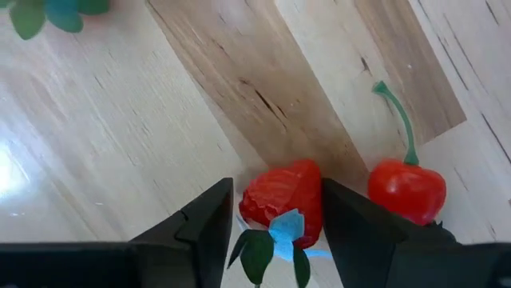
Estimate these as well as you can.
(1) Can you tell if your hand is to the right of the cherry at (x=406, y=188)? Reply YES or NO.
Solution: NO
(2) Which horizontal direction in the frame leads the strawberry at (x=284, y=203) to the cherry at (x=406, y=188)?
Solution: right
